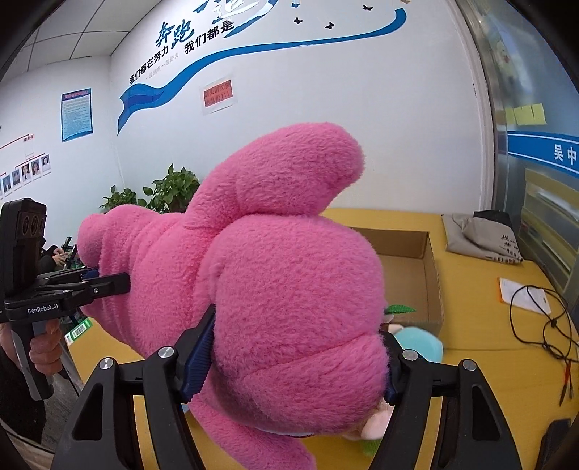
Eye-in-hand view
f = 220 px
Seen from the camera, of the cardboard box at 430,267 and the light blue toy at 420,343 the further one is the cardboard box.
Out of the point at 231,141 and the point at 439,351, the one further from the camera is the point at 231,141.
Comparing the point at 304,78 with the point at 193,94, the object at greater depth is the point at 193,94.
